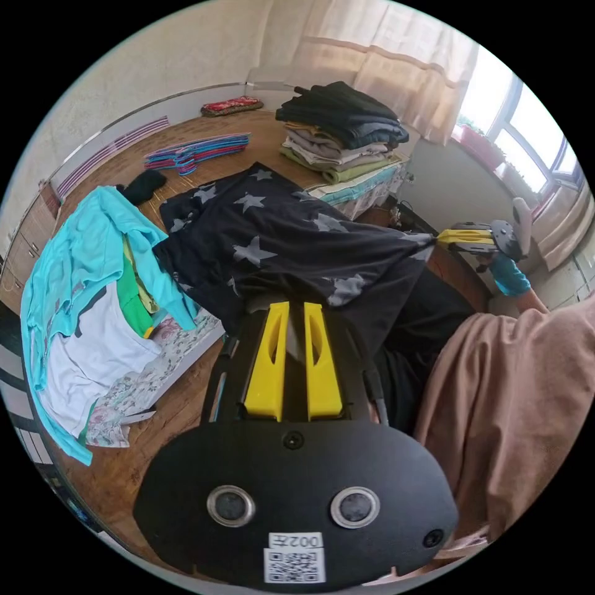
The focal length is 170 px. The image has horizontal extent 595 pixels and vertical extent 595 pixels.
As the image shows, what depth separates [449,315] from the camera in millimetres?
211

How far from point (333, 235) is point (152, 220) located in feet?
1.52

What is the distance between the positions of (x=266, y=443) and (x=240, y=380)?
1.22 inches

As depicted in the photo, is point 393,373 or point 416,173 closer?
point 393,373

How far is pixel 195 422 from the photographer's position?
1.971ft

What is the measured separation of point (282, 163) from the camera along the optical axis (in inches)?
20.42

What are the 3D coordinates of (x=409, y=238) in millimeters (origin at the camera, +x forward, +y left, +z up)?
(250, -183, 109)

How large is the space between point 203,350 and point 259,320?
672 millimetres

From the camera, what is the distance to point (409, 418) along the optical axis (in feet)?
0.47

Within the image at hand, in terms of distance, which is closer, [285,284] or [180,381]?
[285,284]

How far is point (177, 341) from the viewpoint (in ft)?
1.25

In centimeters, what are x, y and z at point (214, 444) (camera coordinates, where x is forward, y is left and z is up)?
(4.2, 2.9, -4.7)

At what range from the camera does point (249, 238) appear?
290 millimetres

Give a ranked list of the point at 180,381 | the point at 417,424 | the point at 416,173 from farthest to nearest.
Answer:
the point at 416,173
the point at 180,381
the point at 417,424

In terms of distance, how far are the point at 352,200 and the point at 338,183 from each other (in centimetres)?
10.5

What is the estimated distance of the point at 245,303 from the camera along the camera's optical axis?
8.83 inches

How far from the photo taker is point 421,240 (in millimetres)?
242

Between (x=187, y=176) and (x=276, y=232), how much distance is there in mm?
473

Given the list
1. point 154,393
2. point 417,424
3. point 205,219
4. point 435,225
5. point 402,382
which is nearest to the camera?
point 417,424

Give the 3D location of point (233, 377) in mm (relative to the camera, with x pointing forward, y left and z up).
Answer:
(70, 30, -33)

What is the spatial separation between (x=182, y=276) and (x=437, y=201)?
1819mm

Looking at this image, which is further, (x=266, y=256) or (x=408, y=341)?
(x=266, y=256)

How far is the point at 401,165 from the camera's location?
33.30 inches
